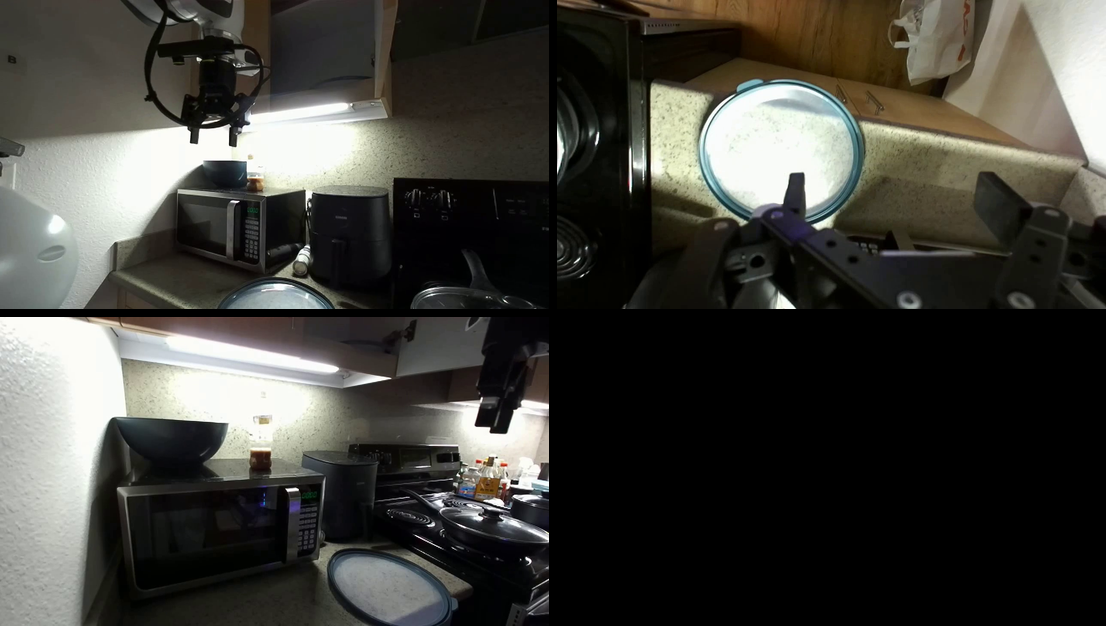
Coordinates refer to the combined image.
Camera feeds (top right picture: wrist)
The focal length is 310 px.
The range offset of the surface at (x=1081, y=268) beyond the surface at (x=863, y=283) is 0.04 m.
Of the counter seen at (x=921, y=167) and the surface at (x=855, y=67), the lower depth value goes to the counter seen at (x=921, y=167).
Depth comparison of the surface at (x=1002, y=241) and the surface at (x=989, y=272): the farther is the surface at (x=1002, y=241).
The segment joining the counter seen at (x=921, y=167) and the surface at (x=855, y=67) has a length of 0.85 m.
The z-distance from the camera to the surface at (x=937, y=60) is 1.13 m.
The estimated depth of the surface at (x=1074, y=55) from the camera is 0.72 m.
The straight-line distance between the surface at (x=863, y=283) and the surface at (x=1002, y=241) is 0.09 m.
